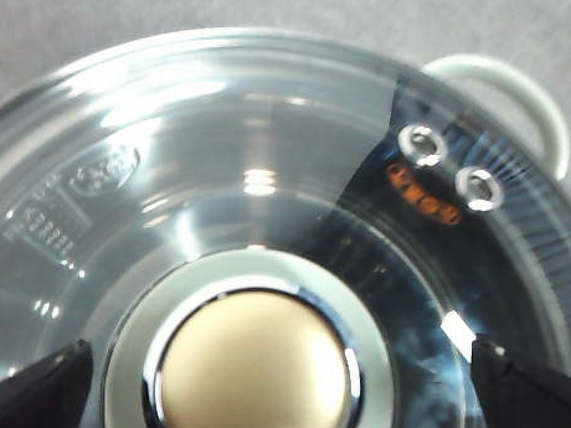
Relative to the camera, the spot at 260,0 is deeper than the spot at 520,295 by 17.3 centimetres.
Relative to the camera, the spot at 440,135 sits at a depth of 20.2 centimetres.
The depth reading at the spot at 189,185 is 22.4 centimetres.
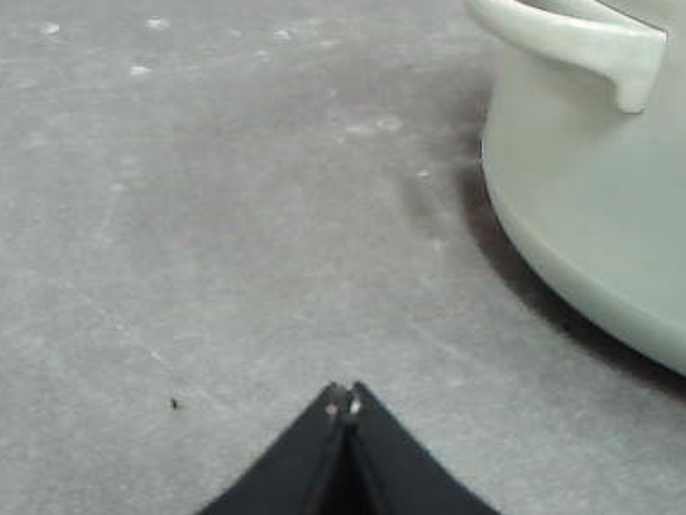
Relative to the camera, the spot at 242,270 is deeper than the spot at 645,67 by 9.7 centimetres.
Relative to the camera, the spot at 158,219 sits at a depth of 34.9 centimetres.
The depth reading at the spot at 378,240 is 34.6 centimetres.
